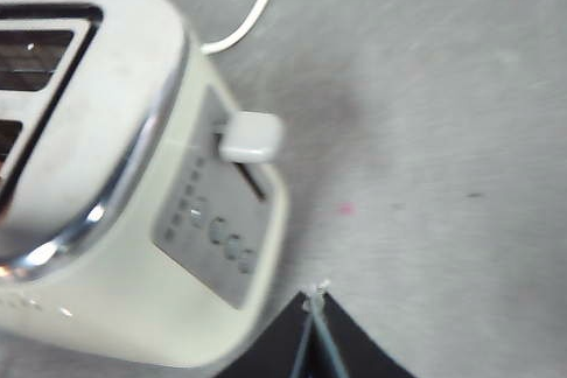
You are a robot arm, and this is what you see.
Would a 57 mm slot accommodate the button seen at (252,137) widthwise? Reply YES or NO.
YES
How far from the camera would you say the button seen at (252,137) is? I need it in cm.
26.0
